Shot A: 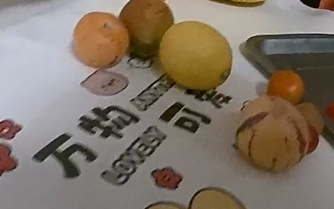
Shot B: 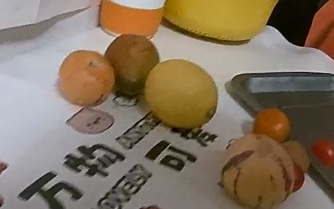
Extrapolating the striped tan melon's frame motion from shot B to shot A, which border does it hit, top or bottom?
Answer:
top
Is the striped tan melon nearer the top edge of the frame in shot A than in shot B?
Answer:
yes
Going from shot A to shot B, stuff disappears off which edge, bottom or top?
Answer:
bottom
